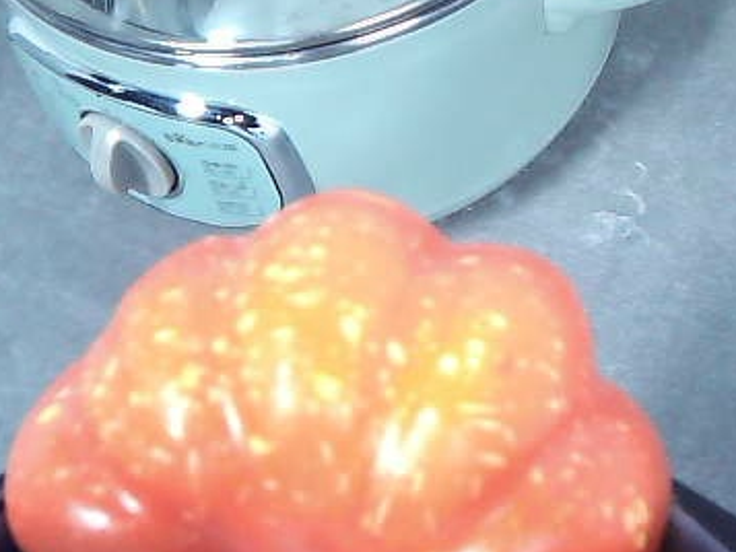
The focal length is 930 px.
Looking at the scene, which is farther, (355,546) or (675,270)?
(675,270)

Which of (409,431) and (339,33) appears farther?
(339,33)

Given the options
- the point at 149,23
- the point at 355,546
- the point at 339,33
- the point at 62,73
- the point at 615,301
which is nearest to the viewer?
the point at 355,546

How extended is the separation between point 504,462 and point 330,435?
18mm

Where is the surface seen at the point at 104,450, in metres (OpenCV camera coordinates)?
(-0.029, 0.019, 0.100)

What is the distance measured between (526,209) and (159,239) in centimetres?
16.4

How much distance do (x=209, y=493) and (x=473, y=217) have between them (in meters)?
0.317

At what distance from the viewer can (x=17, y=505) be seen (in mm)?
105

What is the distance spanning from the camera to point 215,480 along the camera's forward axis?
9.4cm

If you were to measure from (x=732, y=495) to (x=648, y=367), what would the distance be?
2.17 inches

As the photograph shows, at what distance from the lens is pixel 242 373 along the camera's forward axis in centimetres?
9.6

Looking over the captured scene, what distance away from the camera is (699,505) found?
0.396 ft

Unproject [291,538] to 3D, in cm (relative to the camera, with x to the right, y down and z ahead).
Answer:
(-0.8, 2.7, 9.4)

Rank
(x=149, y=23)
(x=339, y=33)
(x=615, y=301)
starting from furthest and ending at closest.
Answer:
(x=149, y=23), (x=615, y=301), (x=339, y=33)

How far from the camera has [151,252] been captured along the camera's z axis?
0.417 m

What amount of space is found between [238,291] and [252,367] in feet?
0.035

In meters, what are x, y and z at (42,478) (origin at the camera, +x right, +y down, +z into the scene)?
(-0.036, 0.023, 0.103)

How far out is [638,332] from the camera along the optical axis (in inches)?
14.59

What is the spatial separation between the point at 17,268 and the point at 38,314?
27 millimetres

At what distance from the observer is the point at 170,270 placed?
0.356ft

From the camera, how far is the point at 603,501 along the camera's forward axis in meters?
0.099

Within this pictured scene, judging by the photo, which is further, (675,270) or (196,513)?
(675,270)

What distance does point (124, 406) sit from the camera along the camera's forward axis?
98 mm
